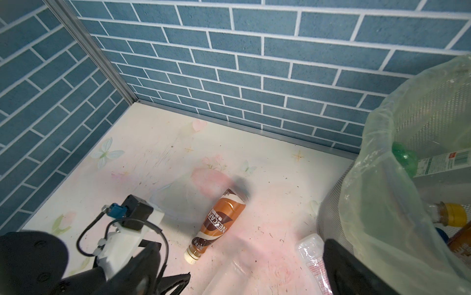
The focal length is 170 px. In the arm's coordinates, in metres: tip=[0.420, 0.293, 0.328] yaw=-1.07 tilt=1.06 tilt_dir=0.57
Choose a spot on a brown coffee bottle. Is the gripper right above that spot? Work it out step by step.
Brown coffee bottle: at (220, 223)
Going straight down, the gripper lands at: (255, 266)
Error right in the picture ~ -0.068 m
Error up in the picture ~ 0.071 m
Picture right, in the arm's axes = (cos(yaw), sin(yaw)) = (cos(-1.07), sin(-1.07)) = (0.480, -0.877)
Picture up, in the arm's axes = (-sin(yaw), cos(yaw)) = (0.877, 0.480)
Move = error right * picture right + error up * picture up = -0.068 * (0.480, -0.877) + 0.071 * (0.877, 0.480) = (0.030, 0.094) m
Target = tip + move = (0.420, 0.293) + (0.030, 0.094) = (0.450, 0.387) m
Length of the move = sqrt(0.030**2 + 0.094**2) = 0.099 m
Lined up (within 0.02 m)? 0.099 >= 0.02, so no
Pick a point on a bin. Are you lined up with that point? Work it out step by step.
Bin: at (413, 133)
Going straight down, the gripper lands at: (255, 266)
Error right in the picture ~ 0.255 m
Error up in the picture ~ 0.153 m
Picture right, in the arm's axes = (cos(yaw), sin(yaw)) = (cos(-1.07), sin(-1.07)) = (0.480, -0.877)
Picture up, in the arm's axes = (-sin(yaw), cos(yaw)) = (0.877, 0.480)
Move = error right * picture right + error up * picture up = 0.255 * (0.480, -0.877) + 0.153 * (0.877, 0.480) = (0.257, -0.150) m
Target = tip + move = (0.420, 0.293) + (0.257, -0.150) = (0.677, 0.143) m
Length of the move = sqrt(0.257**2 + (-0.150)**2) = 0.298 m
Lined up (within 0.02 m)? 0.298 >= 0.02, so no
